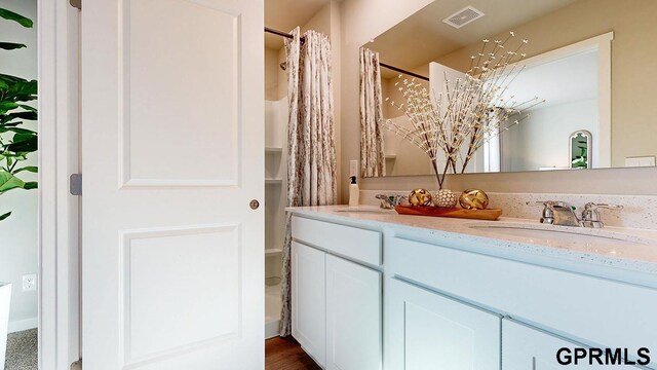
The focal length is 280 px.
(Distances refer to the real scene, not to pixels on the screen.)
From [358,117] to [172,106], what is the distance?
121 cm

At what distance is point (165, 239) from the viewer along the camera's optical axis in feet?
4.38

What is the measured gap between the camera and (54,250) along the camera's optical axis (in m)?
1.17

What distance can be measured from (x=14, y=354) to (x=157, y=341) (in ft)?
3.75

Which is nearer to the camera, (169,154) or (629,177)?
(629,177)

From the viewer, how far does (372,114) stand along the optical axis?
6.53ft

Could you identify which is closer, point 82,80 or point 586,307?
point 586,307

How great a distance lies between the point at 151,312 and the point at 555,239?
1.61m

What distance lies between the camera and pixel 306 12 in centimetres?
239

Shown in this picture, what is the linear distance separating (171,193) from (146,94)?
1.52ft

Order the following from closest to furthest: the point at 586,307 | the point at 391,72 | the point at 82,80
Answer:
1. the point at 586,307
2. the point at 82,80
3. the point at 391,72

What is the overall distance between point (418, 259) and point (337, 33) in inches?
77.6

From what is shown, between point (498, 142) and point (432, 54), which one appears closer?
point (498, 142)

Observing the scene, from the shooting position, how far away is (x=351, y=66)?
2170mm

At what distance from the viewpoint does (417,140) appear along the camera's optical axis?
5.60 feet

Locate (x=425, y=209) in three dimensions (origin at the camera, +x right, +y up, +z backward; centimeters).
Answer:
(48, -12, -140)

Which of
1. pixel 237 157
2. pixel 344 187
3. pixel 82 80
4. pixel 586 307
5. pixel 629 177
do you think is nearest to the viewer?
pixel 586 307

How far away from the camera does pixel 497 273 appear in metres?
0.78

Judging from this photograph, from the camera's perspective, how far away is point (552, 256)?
0.67 m

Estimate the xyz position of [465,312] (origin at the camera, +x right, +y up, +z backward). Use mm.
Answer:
(409, -381, -849)

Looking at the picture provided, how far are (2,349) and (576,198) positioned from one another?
110 inches

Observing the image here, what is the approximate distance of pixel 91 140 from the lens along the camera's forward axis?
118cm

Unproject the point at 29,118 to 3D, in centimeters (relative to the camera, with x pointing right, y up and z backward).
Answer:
(-170, 38, -162)
